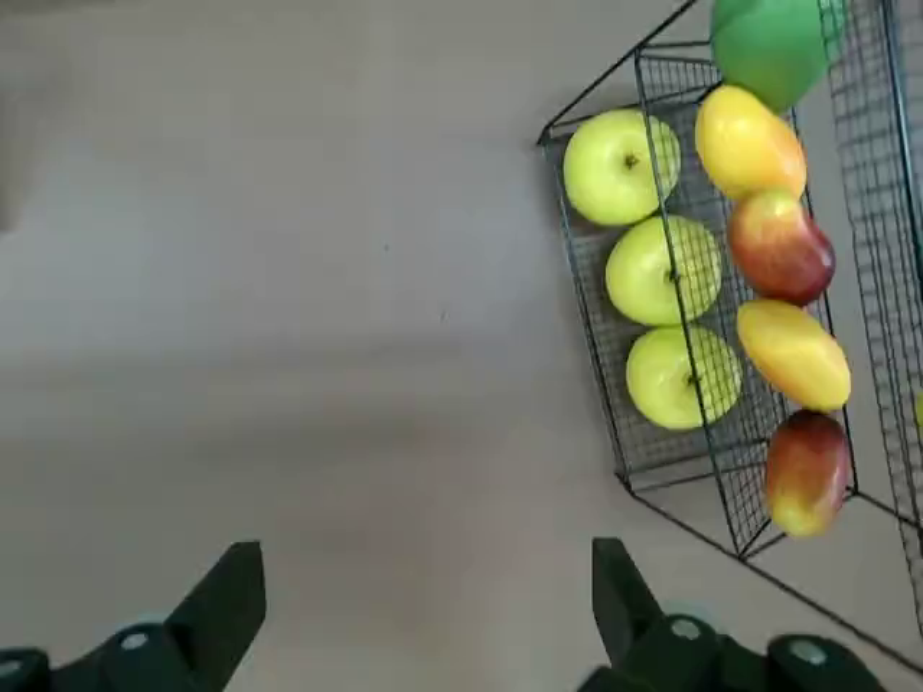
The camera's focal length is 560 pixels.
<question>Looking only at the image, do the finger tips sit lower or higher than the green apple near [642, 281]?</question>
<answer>Lower</answer>
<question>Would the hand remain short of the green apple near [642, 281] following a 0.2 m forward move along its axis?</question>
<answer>Yes</answer>
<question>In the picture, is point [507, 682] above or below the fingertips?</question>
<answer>Below</answer>
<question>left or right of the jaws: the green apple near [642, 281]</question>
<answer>right</answer>
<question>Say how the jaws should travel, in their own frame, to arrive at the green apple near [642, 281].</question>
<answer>Right by 0.178 m, up by 0.074 m, forward by 0.390 m</answer>
